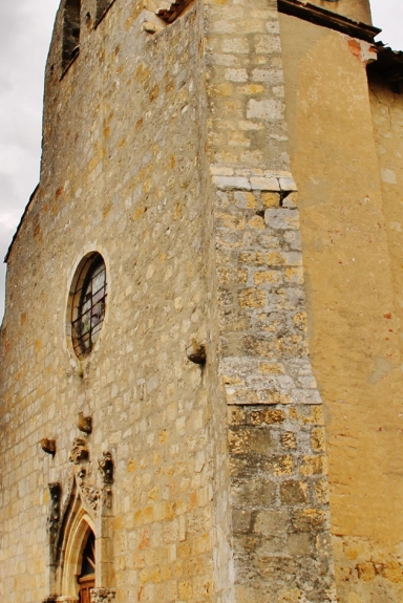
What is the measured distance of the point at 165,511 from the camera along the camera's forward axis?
931cm

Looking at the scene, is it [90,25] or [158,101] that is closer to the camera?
[158,101]

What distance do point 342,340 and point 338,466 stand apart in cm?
122

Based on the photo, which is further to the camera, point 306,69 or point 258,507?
point 306,69

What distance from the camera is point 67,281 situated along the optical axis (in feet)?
43.9

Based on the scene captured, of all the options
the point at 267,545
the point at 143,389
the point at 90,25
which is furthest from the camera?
the point at 90,25

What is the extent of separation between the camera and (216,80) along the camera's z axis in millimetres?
8916

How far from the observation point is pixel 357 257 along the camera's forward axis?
8897 mm

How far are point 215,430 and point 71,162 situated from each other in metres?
7.29

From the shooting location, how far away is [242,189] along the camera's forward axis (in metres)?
8.34

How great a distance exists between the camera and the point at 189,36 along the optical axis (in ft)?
33.0

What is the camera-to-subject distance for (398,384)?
8.61 m

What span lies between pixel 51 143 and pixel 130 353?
19.4 ft

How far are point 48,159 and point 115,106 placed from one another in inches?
126

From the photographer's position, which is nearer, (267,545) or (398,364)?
(267,545)

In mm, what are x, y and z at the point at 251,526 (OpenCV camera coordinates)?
(399, 1796, 7022)

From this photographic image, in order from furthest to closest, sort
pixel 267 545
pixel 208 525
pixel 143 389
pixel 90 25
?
pixel 90 25, pixel 143 389, pixel 208 525, pixel 267 545

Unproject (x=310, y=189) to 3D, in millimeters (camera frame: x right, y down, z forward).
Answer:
(1114, -1154, 8937)

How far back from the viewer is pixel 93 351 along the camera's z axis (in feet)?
39.3

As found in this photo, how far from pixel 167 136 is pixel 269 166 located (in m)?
2.23

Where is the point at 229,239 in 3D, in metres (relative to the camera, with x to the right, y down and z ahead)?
(0.26, -0.58, 8.12)

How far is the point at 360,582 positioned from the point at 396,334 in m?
2.58

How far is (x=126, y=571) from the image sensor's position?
10.0m
